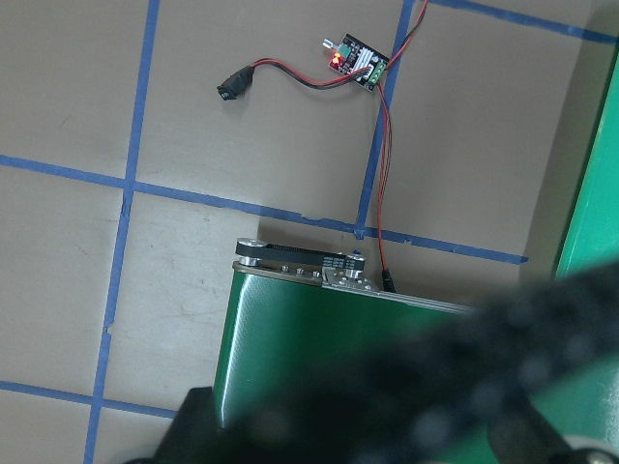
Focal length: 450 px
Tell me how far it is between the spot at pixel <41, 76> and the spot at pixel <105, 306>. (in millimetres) approx 238 mm
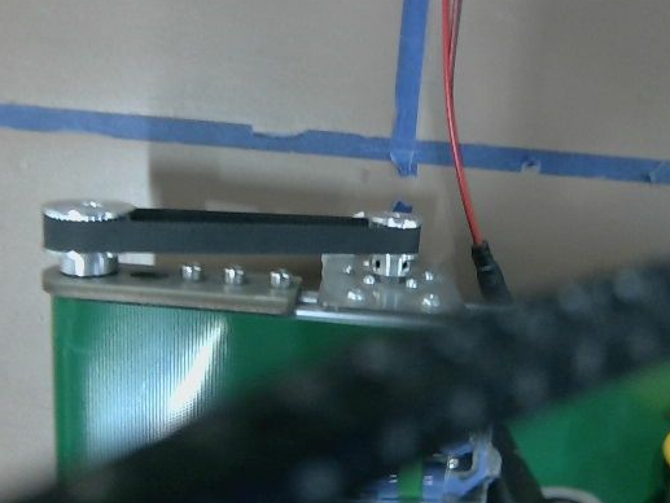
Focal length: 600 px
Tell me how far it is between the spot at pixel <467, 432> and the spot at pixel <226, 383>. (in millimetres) approx 79 mm
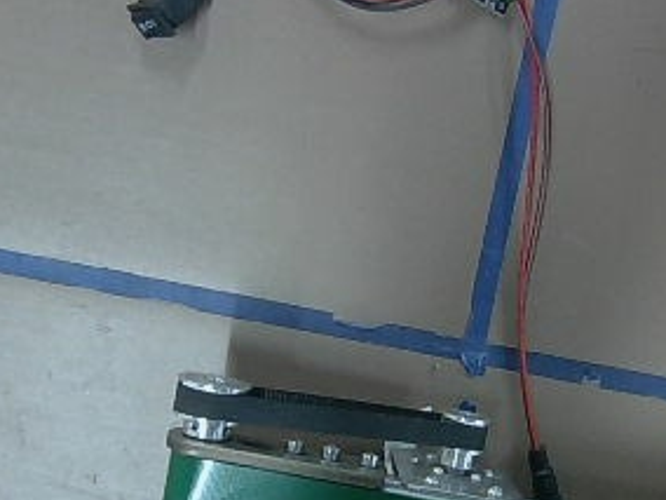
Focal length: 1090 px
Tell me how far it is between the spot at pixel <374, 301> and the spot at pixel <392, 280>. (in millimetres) approx 12 mm
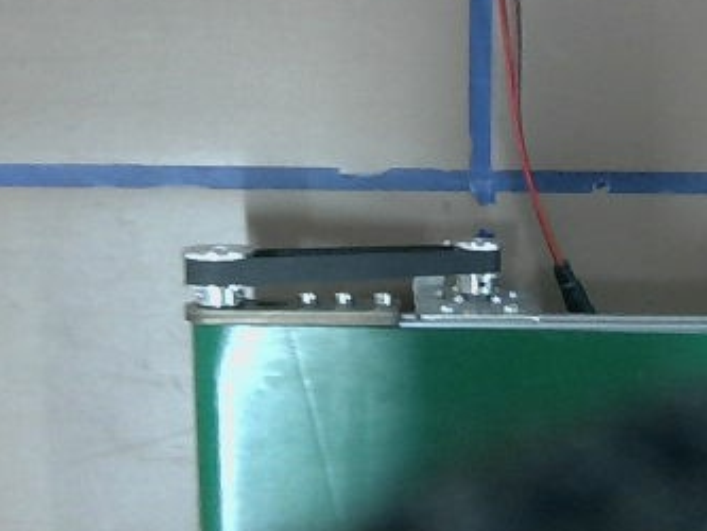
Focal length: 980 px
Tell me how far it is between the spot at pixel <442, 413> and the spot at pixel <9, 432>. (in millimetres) approx 212 mm
